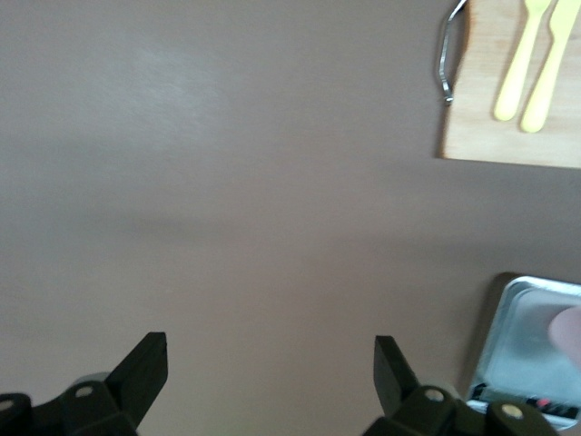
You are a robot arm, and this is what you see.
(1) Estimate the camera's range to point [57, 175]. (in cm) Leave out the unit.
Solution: 46.4
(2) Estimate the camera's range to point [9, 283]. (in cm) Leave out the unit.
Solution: 51.3
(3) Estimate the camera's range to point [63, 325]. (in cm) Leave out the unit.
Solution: 52.3
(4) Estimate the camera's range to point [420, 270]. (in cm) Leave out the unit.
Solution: 45.3
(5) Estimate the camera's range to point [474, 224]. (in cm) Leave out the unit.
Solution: 43.2
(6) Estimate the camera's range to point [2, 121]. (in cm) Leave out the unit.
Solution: 45.2
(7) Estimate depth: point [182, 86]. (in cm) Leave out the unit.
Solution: 42.2
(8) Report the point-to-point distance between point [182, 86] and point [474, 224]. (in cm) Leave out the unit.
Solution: 39.4
